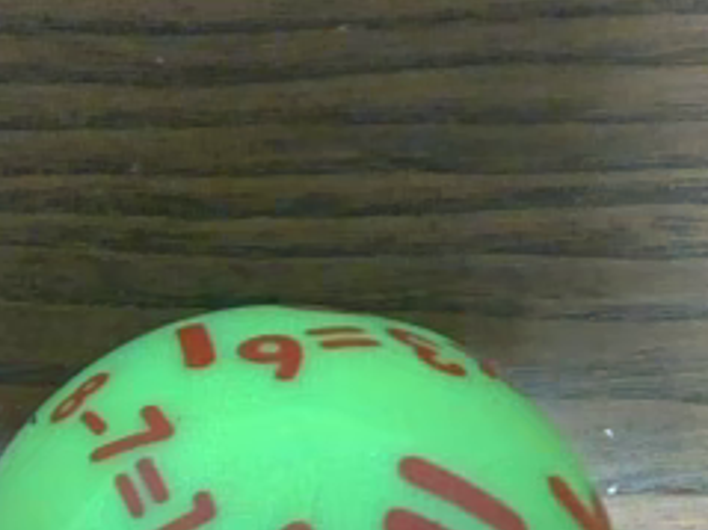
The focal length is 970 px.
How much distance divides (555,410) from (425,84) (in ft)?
0.151

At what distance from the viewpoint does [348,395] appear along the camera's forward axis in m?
0.083

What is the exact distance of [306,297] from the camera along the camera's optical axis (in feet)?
0.410

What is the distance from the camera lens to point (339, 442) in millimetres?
79

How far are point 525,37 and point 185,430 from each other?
0.238ft

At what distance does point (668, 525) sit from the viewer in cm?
13.8

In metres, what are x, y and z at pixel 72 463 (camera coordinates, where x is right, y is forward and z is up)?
(-0.024, 0.079, -0.017)

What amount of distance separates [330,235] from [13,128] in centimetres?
4.2

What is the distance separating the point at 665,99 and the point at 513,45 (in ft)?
0.068

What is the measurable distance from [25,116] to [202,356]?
0.159 ft

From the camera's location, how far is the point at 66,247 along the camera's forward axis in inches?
4.67

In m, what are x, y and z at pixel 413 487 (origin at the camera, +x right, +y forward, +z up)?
(0.004, 0.078, -0.018)

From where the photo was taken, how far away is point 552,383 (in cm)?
13.3

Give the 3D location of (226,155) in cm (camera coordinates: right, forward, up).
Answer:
(-1.6, 12.1, 1.4)

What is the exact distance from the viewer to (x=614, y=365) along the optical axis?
0.134 meters

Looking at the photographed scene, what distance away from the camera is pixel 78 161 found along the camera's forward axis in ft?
0.386

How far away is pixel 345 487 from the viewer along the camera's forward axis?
7.6 cm

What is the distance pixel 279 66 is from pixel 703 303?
6.4 centimetres
